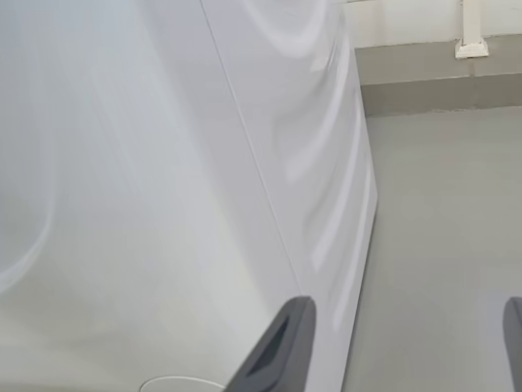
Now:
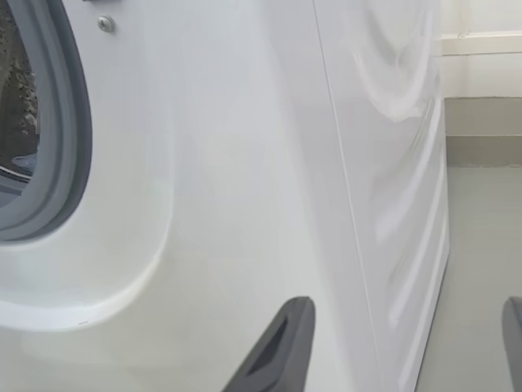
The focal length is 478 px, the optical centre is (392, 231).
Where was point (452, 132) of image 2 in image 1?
[368, 80]
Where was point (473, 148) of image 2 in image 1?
[392, 96]
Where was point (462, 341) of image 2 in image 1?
[395, 281]
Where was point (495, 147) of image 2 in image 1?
[417, 92]
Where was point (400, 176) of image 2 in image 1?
[309, 116]
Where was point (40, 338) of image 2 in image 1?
out of view
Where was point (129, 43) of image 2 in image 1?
out of view
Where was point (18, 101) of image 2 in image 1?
out of view
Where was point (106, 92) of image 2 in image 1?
out of view
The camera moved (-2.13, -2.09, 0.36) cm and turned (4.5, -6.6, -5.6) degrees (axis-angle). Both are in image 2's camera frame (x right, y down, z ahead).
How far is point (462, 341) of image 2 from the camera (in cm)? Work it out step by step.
In image 1: (395, 281)
Lens distortion: small
Corrected for the turn = (395, 281) rotated by (-4.5, 6.6, 5.6) degrees = (444, 323)
Disparity in x = 444 - 462 = -18 px
Pixels from centre = 444 - 392 = 52 px
Depth = (focal length * move right - pixels from centre * move ahead) / disparity = (478 * (-2.13) - 52 * 0.36) / (-18) = (-1018.14 - 18.72) / (-18) = -1036.86 / (-18) = 57.6 cm
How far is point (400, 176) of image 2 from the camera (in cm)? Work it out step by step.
In image 1: (309, 116)
Lens distortion: small
Corrected for the turn = (309, 116) rotated by (-4.5, 6.6, 5.6) degrees = (375, 152)
Disparity in x = 375 - 400 = -25 px
Pixels from centre = 375 - 392 = -17 px
Depth = (focal length * move right - pixels from centre * move ahead) / disparity = (478 * (-2.13) - (-17) * 0.36) / (-25) = (-1018.14 - (-6.12)) / (-25) = -1012.02 / (-25) = 40.5 cm
